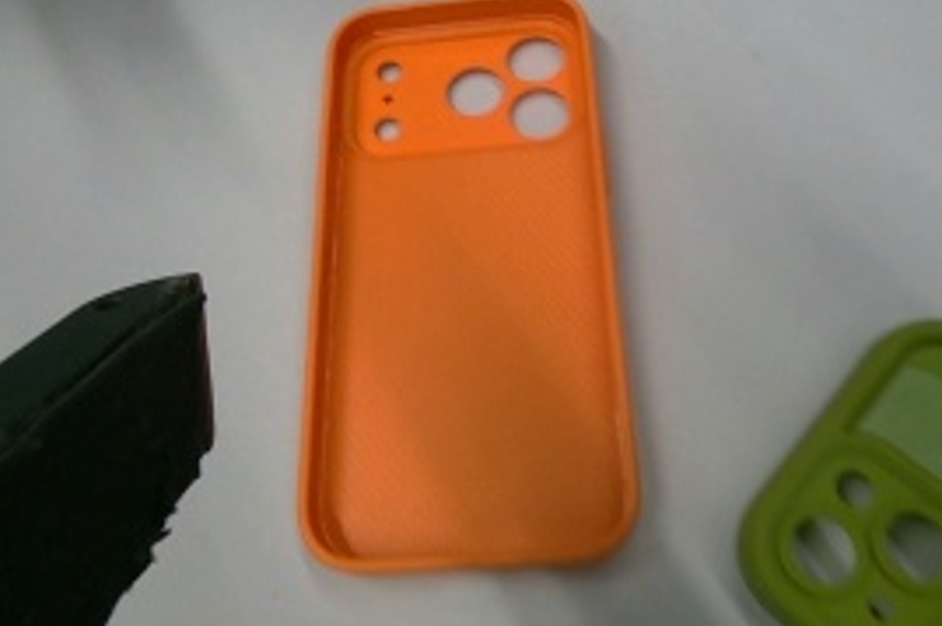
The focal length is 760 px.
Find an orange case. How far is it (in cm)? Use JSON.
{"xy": [471, 295], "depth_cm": 19.1}
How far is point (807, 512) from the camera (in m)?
0.15
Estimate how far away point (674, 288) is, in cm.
18.6
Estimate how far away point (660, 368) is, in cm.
17.8
